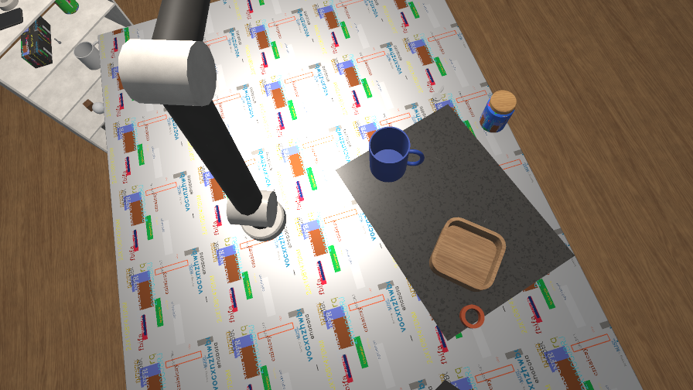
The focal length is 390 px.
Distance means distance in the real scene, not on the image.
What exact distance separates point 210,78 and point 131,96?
9.9 cm

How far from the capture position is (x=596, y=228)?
170.4cm

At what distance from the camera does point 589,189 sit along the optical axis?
1.76 metres

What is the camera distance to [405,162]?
872mm

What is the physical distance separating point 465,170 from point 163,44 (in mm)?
703

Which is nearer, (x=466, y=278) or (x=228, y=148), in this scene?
(x=228, y=148)

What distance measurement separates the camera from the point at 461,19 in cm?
213.9

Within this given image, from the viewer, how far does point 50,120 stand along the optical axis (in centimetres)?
211.4

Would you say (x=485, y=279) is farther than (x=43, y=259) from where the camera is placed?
No

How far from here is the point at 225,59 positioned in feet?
3.61

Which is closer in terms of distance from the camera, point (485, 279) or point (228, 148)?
point (228, 148)

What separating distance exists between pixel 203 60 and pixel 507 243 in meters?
0.72

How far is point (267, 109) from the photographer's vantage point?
1033 millimetres

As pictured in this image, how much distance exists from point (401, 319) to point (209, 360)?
422 mm

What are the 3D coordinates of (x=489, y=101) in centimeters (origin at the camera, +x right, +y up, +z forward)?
(33.0, 21.4, 88.9)

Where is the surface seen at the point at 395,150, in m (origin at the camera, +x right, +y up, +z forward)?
(0.122, 0.110, 0.959)

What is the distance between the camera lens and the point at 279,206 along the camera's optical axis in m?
0.90
